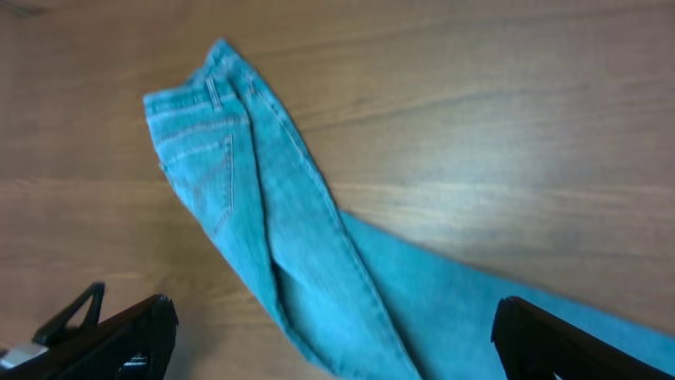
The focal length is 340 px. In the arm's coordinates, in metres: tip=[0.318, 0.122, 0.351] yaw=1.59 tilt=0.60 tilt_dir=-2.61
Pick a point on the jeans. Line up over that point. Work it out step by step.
Jeans: at (381, 307)
Where the gripper would land: (426, 238)
Gap right in the image ≈ -0.057 m
Gap up in the image ≈ -0.089 m
Image right, in the arm's axes = (cos(yaw), sin(yaw)) = (cos(1.59), sin(1.59)) = (-0.019, 1.000)
Image up, in the arm's axes = (-sin(yaw), cos(yaw)) = (-1.000, -0.019)
Move = gap right * image right + gap up * image up = -0.057 * (-0.019, 1.000) + (-0.089) * (-1.000, -0.019) = (0.090, -0.055) m
New position = tip + move = (0.318, 0.122) + (0.090, -0.055) = (0.408, 0.067) m
Distance to move = sqrt(0.090^2 + (-0.055)^2) = 0.105 m
Lined up before moving (within 0.02 m)? 0.105 >= 0.02, so no
